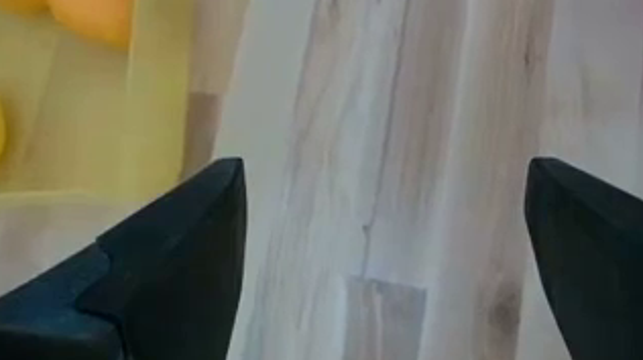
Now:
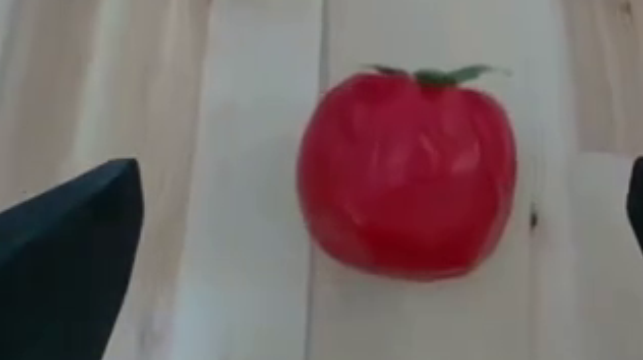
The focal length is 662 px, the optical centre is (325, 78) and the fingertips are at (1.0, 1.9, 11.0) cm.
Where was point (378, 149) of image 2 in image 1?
out of view
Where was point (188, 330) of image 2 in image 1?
[558, 54]
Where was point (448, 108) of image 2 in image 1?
out of view
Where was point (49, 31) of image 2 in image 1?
out of view
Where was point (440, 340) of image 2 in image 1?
out of view
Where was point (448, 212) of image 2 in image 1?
out of view
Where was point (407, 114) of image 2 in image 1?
out of view
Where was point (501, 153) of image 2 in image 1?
out of view
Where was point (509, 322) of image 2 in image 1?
out of view
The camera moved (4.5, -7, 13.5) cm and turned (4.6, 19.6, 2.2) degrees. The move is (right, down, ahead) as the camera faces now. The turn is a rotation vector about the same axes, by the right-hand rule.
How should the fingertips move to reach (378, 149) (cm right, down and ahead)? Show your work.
Match in image 1: out of view, so can't triangulate
Estimated depth ≈ 17.4 cm
Right of the camera = (x - centre x) * depth / focal length = (378 - 325) * 17.4 / 662 = 1.4 cm
Down from the camera = (y - centre y) * depth / focal length = (149 - 78) * 17.4 / 662 = 1.9 cm
From the fingertips = (right, down, depth) - fingertips = (1.4, 1.9, 17.4) - (1.0, 1.9, 11.0) = (0.4, 0.0, 6.4) cm
Between the fingers? no
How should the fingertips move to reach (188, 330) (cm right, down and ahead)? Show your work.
Match in image 1: (558, 54)
Lens distortion: small
With the camera's turn undone = (558, 54) rotated by (-4.6, -19.6, -2.2) degrees = (322, 103)
Parallax in y = 103 - 330 = -227 px
Pixels from centre = 103 - 78 = 25 px
Depth = (focal length * move down - pixels from centre * move ahead) / parallax = (662 * (-7) - 25 * 13.5) / (-227) = (-4634 - 337.5) / (-227) = -4971.5 / (-227) = 21.9 cm
Right of the camera = (x - centre x) * depth / focal length = (188 - 325) * 21.9 / 662 = -4.5 cm
Down from the camera = (y - centre y) * depth / focal length = (330 - 78) * 21.9 / 662 = 8.3 cm
From the fingertips = (right, down, depth) - fingertips = (-4.5, 8.3, 21.9) - (1.0, 1.9, 11.0) = (-5.5, 6.4, 10.9) cm
Between the fingers? no
